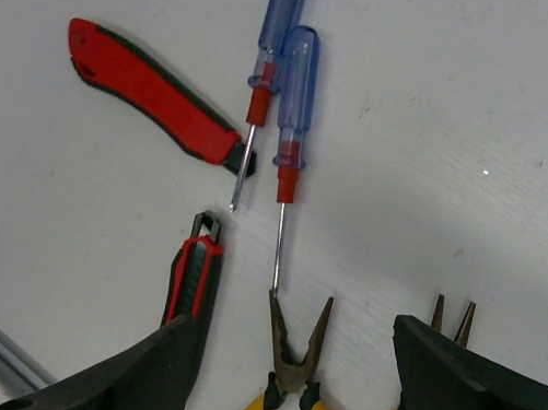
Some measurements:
- Range to the blue-handled screwdriver near (275, 20) in millimetres?
= 252
- Measure longest side of the red-black utility knife near (109, 63). [millimetres]
= 146
- How wide should I open the fingers to get around the red-black utility knife near (109, 63) in millimetres?
= 30
